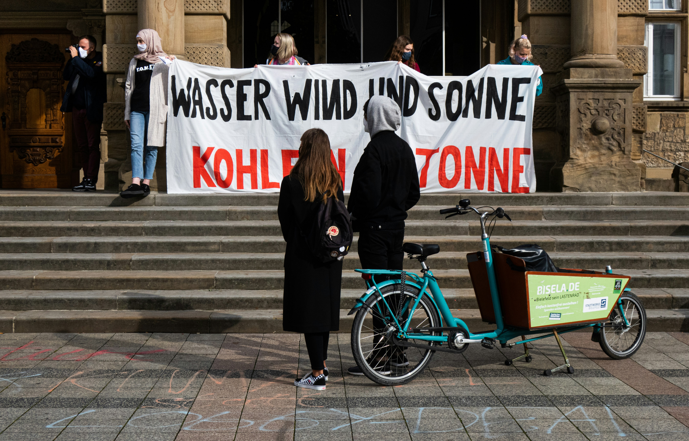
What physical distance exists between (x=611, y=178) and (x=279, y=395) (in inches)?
266

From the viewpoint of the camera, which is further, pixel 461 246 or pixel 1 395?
pixel 461 246

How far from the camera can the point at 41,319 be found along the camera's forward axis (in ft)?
20.7

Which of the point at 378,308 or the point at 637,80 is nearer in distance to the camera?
the point at 378,308

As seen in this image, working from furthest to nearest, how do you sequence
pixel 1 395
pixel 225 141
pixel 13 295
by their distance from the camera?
pixel 225 141 > pixel 13 295 > pixel 1 395

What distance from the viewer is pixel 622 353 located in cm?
545

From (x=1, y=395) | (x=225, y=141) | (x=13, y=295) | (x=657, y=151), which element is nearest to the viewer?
(x=1, y=395)

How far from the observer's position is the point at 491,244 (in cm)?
582

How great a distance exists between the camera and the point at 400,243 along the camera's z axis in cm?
525

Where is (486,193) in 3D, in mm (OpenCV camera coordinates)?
(1942, -368, 9133)

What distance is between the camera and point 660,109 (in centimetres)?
1200

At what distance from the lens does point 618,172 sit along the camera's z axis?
31.2ft

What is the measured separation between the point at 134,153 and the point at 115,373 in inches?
173

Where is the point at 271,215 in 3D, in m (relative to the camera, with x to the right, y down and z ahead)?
(-0.92, -0.06, 8.41)

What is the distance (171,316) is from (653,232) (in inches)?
230

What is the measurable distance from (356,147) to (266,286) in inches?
112

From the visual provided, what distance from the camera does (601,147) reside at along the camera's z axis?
31.3 ft

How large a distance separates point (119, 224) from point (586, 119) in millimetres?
6559

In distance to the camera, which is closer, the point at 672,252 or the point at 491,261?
the point at 491,261

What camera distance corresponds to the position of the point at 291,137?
358 inches

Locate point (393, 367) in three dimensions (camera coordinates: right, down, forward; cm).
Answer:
(37, 112, 509)

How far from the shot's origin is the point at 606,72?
31.7 feet

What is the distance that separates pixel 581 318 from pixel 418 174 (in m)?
4.40
